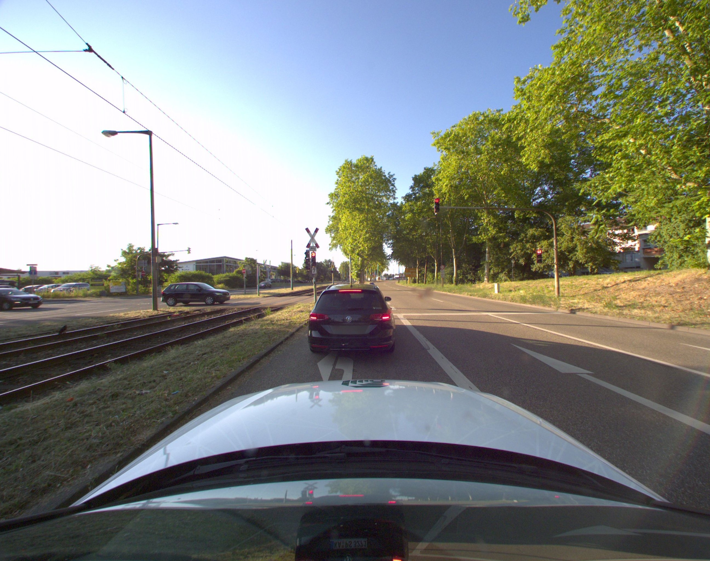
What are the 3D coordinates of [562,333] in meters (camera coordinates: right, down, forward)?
(5.57, 1.48, 7.31)

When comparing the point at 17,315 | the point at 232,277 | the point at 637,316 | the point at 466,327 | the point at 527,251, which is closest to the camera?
the point at 466,327

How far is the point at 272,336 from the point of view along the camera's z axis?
677cm

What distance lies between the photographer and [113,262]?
123ft

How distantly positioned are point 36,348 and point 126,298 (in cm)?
3161

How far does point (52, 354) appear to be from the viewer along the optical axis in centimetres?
635

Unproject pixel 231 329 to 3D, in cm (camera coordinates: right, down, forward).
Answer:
(-443, 170, 913)

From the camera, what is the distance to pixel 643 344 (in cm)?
600

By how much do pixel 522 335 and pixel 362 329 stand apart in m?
4.87

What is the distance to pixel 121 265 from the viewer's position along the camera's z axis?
36.2m

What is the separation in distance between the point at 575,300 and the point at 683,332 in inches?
273

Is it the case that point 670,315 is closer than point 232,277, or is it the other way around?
point 670,315

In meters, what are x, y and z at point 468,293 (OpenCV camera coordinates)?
(9.91, 1.29, 24.18)

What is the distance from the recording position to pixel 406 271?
221 ft

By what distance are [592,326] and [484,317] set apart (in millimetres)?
3162

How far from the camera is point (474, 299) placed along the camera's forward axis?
2005 centimetres

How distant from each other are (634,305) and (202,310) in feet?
68.1

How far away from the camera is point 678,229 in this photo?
16049mm

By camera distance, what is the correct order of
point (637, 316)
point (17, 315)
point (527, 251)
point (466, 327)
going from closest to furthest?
point (466, 327) → point (637, 316) → point (17, 315) → point (527, 251)

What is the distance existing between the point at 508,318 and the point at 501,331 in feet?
9.14

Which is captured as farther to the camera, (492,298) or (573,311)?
(492,298)

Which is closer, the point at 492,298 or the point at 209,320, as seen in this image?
the point at 209,320

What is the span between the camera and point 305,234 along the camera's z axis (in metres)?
15.4
